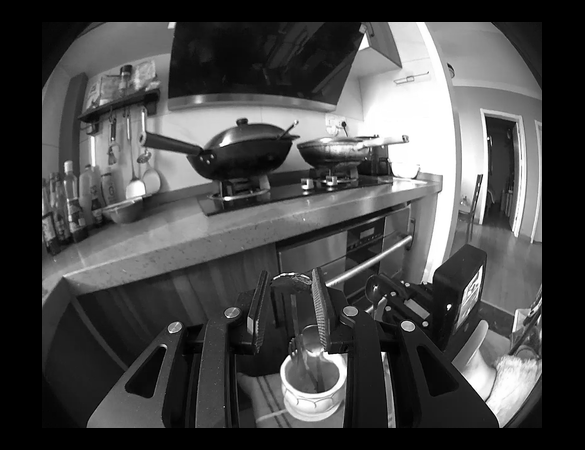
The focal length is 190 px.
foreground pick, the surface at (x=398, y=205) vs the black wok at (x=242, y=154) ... The black wok at (x=242, y=154).
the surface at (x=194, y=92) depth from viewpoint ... 22.5 in.
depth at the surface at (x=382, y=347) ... 2.5 in.
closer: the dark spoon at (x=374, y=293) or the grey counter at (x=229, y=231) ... The dark spoon.
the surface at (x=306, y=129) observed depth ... 38.9 in.
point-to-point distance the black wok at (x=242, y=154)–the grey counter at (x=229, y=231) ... 10.1 in.
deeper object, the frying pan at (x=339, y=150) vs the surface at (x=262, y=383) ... The frying pan at (x=339, y=150).
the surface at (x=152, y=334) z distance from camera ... 11.1 in.
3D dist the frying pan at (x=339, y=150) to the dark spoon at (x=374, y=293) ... 22.3 in.
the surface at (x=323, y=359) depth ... 8.7 in.
